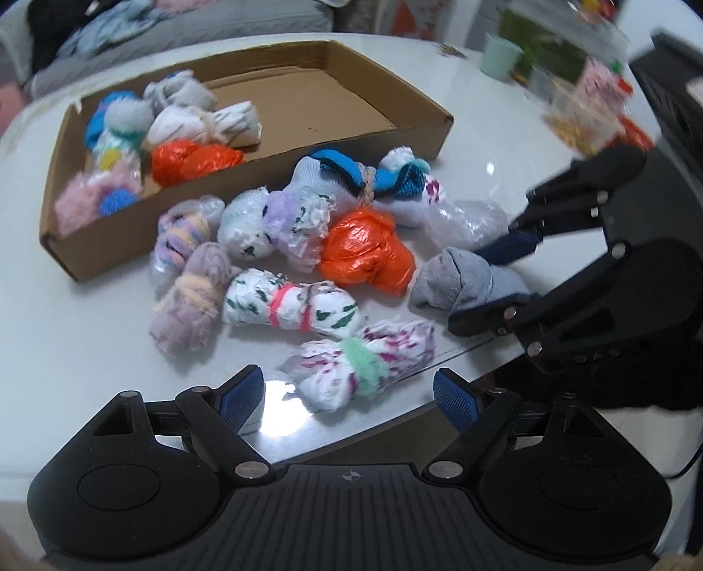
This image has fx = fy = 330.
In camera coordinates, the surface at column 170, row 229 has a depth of 15.6 centimeters.
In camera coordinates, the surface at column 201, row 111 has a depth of 20.2 centimeters.
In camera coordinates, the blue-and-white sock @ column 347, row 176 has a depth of 17.4 centimeters.
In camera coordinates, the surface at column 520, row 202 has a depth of 26.4 centimeters.
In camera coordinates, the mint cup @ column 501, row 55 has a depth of 41.9 centimeters.
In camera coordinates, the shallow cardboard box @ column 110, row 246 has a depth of 15.5 centimeters.
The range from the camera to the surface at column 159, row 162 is 17.4 centimeters.
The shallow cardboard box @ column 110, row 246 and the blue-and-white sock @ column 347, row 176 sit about 14.7 centimeters from each other.
